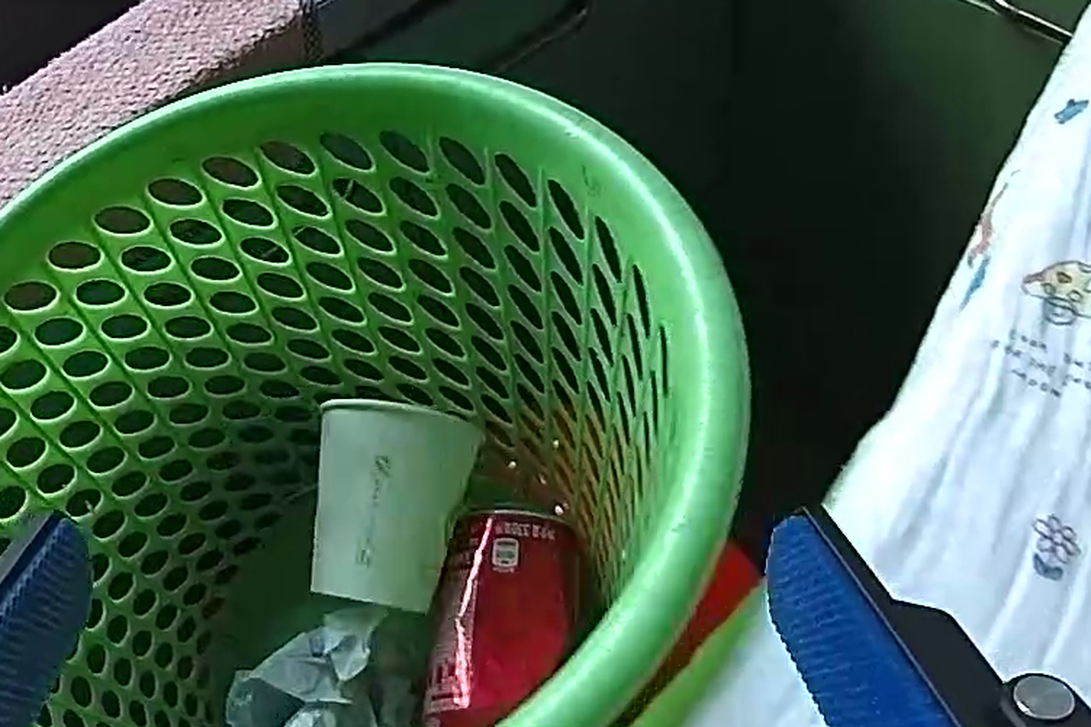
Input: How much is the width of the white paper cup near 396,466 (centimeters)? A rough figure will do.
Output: 6 cm
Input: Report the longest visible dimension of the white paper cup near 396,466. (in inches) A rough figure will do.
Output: 4 in
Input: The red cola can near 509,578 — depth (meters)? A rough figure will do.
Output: 0.36 m
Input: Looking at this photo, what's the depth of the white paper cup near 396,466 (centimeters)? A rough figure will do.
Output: 39 cm
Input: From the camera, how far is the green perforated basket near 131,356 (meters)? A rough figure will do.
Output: 0.36 m
